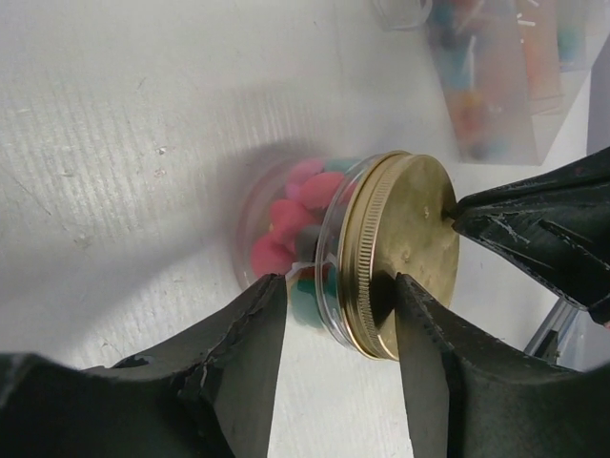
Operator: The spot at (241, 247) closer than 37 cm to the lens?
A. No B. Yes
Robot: B.
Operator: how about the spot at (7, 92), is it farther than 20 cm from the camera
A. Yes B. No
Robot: B.
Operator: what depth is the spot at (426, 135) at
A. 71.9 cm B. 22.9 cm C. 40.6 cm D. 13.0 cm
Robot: B.
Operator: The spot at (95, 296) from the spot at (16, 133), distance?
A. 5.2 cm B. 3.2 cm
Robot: A.
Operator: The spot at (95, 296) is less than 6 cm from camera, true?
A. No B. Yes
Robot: A.
